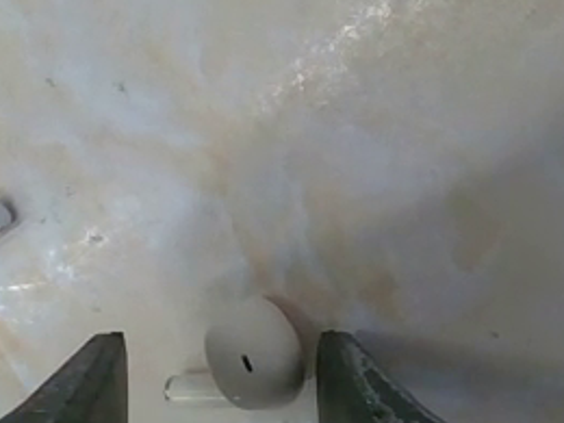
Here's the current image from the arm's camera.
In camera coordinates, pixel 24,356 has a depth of 7.4 inches.
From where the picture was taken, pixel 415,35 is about 5.1 inches away.
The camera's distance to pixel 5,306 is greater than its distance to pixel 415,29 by 2.3 inches.
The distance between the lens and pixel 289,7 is 5.4 inches.
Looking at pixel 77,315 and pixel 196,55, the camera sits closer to pixel 196,55.
